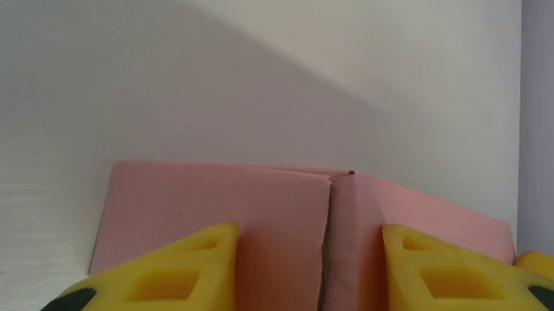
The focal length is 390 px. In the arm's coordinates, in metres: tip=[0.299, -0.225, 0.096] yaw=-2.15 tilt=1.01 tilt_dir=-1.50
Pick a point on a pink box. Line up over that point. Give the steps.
Pink box: at (192, 204)
Spot straight below the gripper: (137, 202)
Error right in the picture ≈ -0.011 m, after correcting for the viewing angle (in raw pixels, the point is right of the landing spot)
Error up in the picture ≈ 0.007 m
Picture right, in the arm's axes = (cos(yaw), sin(yaw)) = (cos(-2.15), sin(-2.15)) = (-0.547, -0.837)
Picture up, in the arm's axes = (-sin(yaw), cos(yaw)) = (0.837, -0.547)
Move = error right × picture right + error up × picture up = -0.011 × (-0.547, -0.837) + 0.007 × (0.837, -0.547) = (0.012, 0.005) m
Target = tip + move = (0.299, -0.225) + (0.012, 0.005) = (0.311, -0.220) m
Distance to move = √(0.012² + 0.005²) = 0.013 m
Lined up before moving (within 0.02 m)? 0.013 < 0.02, so yes
